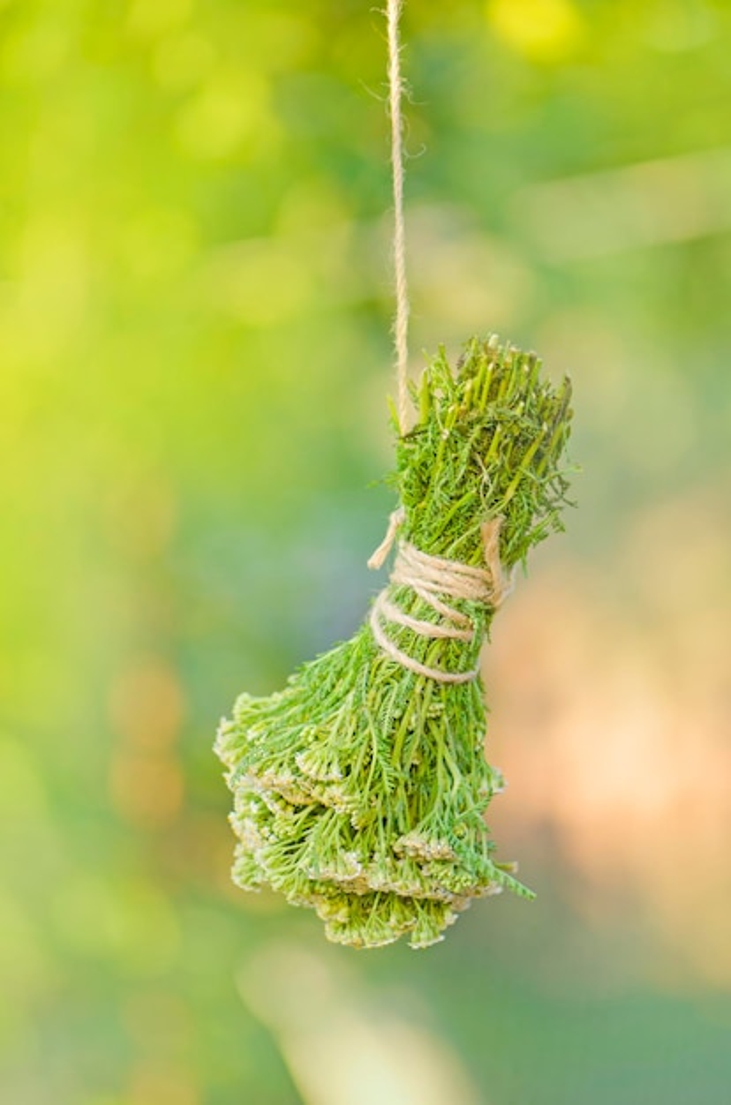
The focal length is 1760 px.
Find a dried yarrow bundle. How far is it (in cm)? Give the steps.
Pixel: (406, 676)
Edge pixels: (327, 931), (512, 348)
Span in the image = √((512 - 327)² + (931 - 348)²) = 612 px
True span ≈ 24.0 cm
Distance from the camera = focal length · true span / span in the image = 1760 · 24.0 / 612 = 69.0 cm
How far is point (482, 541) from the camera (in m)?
0.690
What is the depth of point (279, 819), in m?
0.690
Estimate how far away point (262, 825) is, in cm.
69.8
